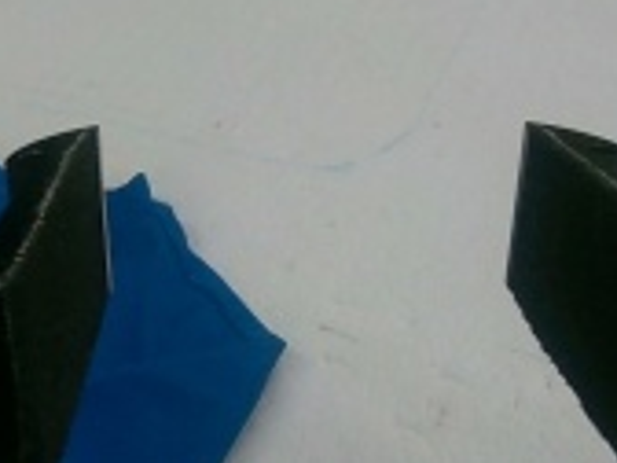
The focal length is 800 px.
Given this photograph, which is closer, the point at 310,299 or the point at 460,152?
the point at 310,299

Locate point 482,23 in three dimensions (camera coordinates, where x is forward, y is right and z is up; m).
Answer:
(0.347, 0.074, 0.089)

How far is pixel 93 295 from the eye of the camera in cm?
10.2

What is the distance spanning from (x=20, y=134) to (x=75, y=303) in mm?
271

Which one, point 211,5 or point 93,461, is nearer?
point 93,461

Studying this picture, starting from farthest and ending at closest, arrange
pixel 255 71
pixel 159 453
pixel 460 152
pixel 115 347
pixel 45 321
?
1. pixel 255 71
2. pixel 460 152
3. pixel 115 347
4. pixel 159 453
5. pixel 45 321

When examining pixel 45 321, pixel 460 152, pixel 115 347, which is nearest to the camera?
pixel 45 321

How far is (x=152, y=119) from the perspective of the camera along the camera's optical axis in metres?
0.33

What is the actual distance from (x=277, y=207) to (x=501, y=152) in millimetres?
82

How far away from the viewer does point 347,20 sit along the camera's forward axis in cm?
36.4

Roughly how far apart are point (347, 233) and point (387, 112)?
0.07m

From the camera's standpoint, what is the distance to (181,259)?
0.26 metres

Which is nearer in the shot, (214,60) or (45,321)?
(45,321)

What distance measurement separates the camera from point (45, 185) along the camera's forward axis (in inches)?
3.50

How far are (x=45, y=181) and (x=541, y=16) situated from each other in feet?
0.98

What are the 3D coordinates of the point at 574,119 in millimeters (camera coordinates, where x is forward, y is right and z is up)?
(298, 96, 41)

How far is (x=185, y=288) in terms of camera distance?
0.835 feet

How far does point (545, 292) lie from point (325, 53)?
25.8 cm

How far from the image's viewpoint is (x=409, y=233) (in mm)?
271

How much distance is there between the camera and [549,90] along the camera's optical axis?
1.018 feet

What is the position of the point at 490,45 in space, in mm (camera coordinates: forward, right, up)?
(335, 74, 77)

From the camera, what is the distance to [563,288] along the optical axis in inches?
3.94

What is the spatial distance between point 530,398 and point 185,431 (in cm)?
9.4
